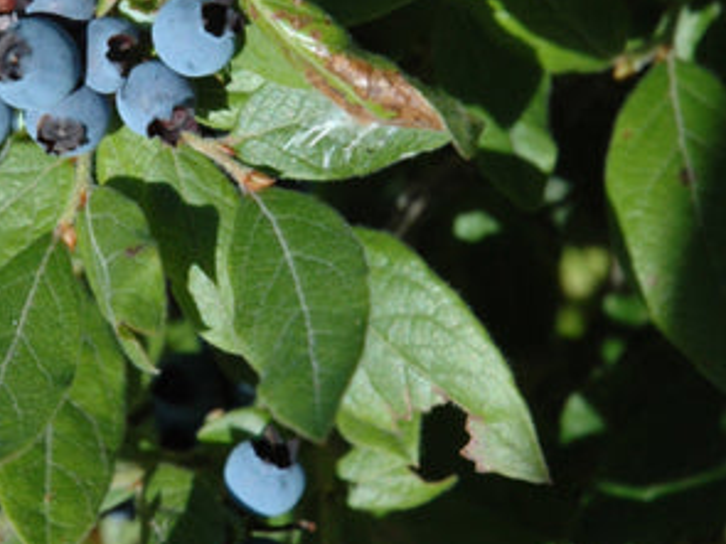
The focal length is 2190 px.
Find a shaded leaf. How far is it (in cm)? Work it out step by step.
Position in the image: (692, 217)
Edges: (665, 62), (722, 387)
Size in pixels = √((722 - 665)² + (387 - 62)²) = 330 px
Real size ≈ 3.5 cm
Distance = focal length × real size / size in pixels = 2190 × 3.5 / 330 = 23.2 cm
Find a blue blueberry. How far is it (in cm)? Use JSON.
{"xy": [35, 62], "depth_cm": 18.0}
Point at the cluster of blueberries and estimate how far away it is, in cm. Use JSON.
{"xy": [77, 65], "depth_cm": 18.4}
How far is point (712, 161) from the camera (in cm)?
23.4
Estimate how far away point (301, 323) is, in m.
0.183
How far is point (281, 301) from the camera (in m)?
0.186
